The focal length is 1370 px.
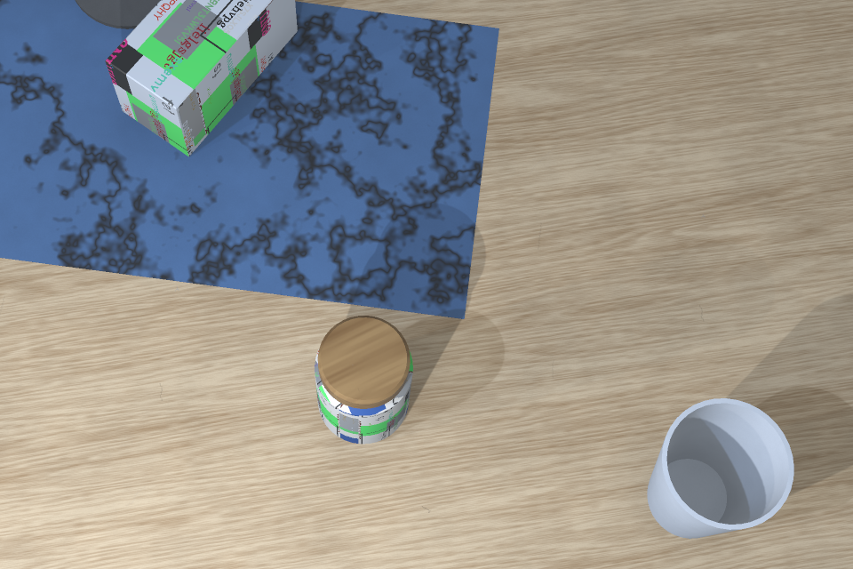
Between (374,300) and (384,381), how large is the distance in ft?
0.43

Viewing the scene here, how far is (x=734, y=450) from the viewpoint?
2.833 feet

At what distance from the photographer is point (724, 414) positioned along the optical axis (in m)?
0.83

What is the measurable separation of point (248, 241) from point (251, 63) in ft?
0.41

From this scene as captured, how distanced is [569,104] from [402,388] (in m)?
0.28

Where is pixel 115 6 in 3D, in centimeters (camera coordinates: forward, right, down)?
(99.6, -22.6, -20.2)

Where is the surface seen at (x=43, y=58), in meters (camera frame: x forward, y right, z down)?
(0.983, -0.275, -0.162)

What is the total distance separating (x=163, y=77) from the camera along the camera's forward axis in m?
0.90

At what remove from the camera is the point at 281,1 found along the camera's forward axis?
3.082ft

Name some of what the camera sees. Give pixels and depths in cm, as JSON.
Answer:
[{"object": "jar", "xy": [363, 379], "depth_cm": 81.1}]

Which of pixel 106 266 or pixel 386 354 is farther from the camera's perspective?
pixel 106 266

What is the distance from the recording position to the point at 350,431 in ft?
2.84

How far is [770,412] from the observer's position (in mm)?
920

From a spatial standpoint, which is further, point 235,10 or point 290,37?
point 290,37

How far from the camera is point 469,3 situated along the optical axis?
1.02m

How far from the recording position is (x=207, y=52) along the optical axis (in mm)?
908

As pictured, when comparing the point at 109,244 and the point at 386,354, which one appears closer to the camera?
the point at 386,354

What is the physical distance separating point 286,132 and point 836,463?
440mm
